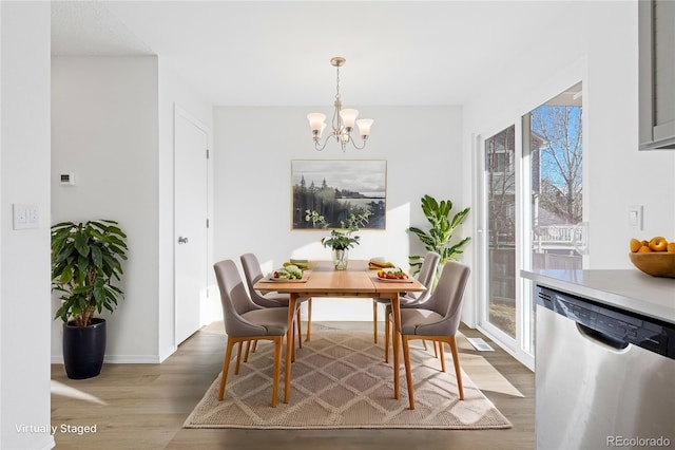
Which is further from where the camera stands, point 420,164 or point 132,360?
point 420,164

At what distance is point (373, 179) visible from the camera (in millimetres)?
4699

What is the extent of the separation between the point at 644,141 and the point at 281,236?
381 centimetres

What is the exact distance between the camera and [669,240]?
171 cm

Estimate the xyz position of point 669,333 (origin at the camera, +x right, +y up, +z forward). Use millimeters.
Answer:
(751, -245, 881)

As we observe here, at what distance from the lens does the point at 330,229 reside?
186 inches

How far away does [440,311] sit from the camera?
289 cm

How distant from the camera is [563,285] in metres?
1.26

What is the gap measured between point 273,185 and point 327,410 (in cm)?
295

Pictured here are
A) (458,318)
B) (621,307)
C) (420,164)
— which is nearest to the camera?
(621,307)

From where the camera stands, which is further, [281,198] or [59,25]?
[281,198]

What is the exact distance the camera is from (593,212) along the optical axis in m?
2.25

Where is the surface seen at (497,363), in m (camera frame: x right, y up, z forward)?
(1.30, -1.13, 3.16)

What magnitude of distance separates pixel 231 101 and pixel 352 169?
163 cm

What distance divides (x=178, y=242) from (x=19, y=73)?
208cm

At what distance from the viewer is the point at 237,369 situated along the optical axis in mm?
2922

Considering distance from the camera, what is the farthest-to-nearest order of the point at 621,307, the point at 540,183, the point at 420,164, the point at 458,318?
the point at 420,164
the point at 540,183
the point at 458,318
the point at 621,307

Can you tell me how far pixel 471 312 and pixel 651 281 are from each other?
10.4ft

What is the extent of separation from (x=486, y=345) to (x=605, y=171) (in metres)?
2.06

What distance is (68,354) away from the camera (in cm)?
288

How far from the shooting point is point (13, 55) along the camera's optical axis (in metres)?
1.73

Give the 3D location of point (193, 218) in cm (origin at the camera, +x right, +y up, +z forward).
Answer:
(-150, 7, 406)

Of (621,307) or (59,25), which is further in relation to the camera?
(59,25)
